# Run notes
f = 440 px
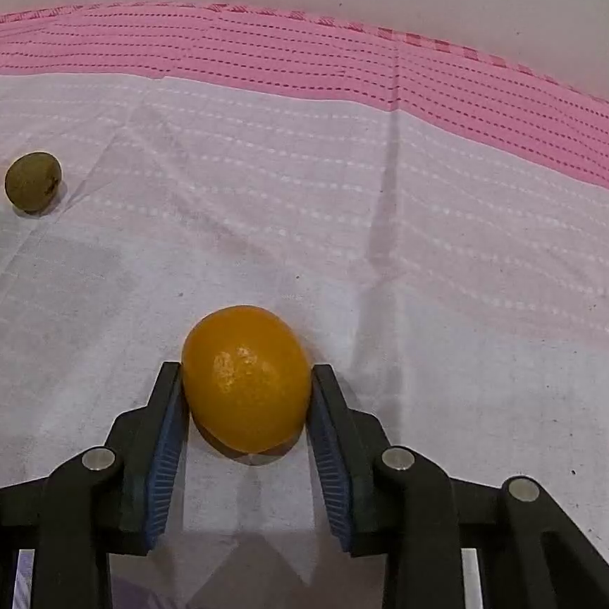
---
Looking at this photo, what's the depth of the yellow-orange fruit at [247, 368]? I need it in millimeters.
102
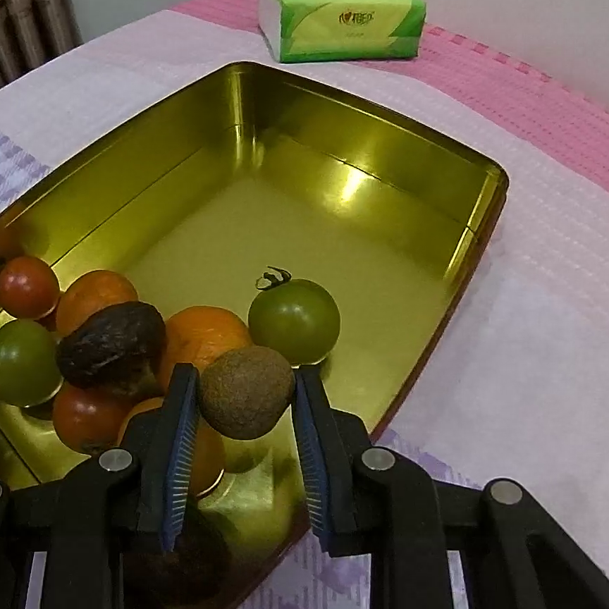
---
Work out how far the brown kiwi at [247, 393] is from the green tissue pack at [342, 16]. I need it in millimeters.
318
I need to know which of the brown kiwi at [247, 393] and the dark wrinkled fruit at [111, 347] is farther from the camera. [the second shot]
dark wrinkled fruit
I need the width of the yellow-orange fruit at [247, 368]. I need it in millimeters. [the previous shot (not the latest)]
32
